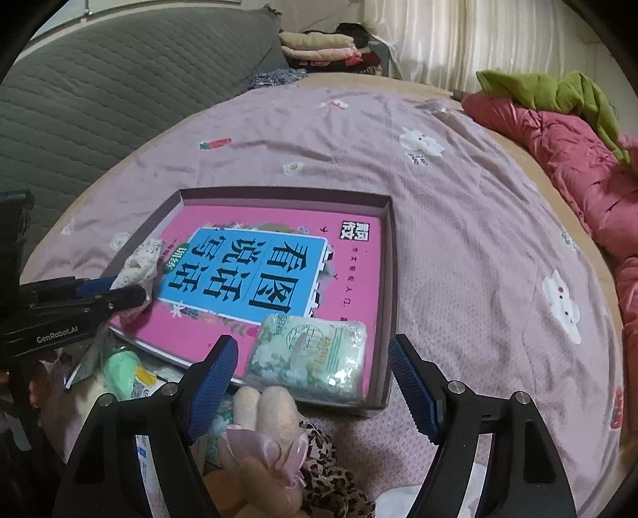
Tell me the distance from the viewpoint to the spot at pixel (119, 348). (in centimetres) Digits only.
14.6
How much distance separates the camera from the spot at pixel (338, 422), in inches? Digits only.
5.7
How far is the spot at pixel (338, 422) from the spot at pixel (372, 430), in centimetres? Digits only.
2.4
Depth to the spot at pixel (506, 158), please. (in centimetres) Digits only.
37.7
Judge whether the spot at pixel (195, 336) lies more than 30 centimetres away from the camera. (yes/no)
No.
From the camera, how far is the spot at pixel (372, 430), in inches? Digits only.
5.4
